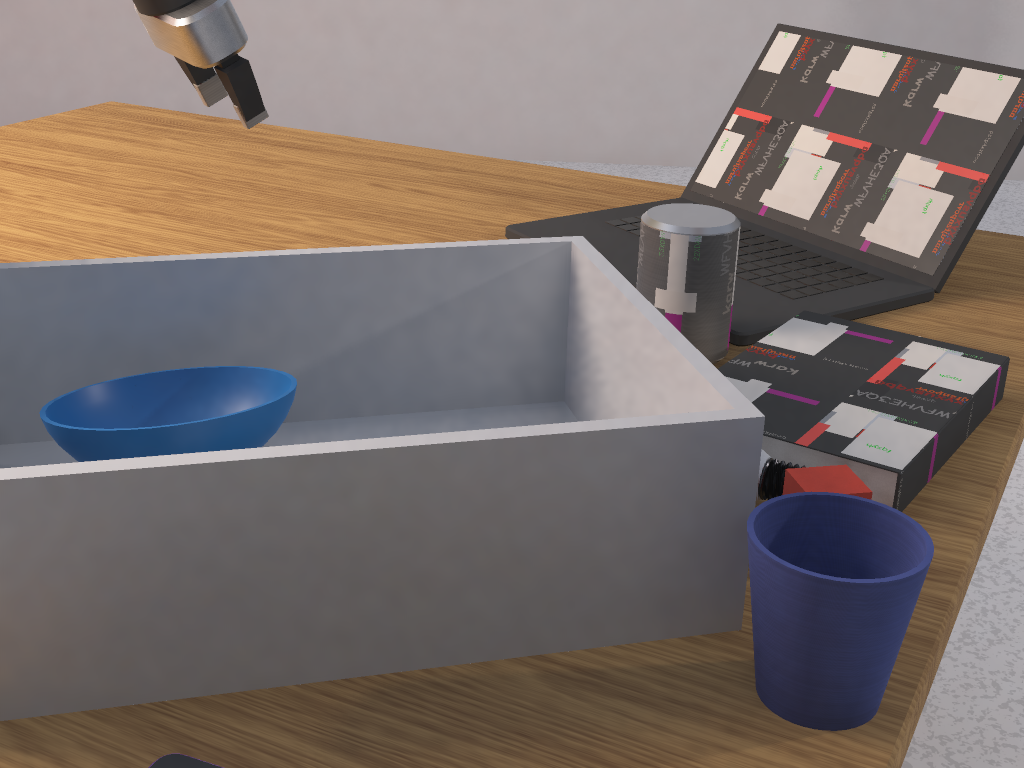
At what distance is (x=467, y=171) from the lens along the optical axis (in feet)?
5.057

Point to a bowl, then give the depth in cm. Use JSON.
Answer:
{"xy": [170, 407], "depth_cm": 79.9}

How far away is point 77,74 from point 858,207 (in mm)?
3529

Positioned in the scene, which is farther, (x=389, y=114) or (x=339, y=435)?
(x=389, y=114)

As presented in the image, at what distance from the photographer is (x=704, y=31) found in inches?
159.50

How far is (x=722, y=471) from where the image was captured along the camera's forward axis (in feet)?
2.088

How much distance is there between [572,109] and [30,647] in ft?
12.265

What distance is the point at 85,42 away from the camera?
4.178 meters

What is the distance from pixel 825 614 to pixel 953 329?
0.591 meters

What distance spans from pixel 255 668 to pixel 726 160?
92.0 cm

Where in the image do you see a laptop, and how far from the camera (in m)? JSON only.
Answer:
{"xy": [839, 177], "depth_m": 1.273}

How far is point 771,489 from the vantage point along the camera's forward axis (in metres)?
0.767

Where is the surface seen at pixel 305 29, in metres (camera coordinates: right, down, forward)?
(-0.643, -1.104, 4.121)

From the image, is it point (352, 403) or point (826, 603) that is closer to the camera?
point (826, 603)

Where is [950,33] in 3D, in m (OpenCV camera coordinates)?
(1.328, -1.062, 4.010)

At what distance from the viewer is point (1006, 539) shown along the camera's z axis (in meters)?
2.044

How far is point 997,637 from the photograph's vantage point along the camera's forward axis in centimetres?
179.4

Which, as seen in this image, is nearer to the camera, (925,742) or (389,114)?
(925,742)

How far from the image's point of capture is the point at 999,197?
13.012ft
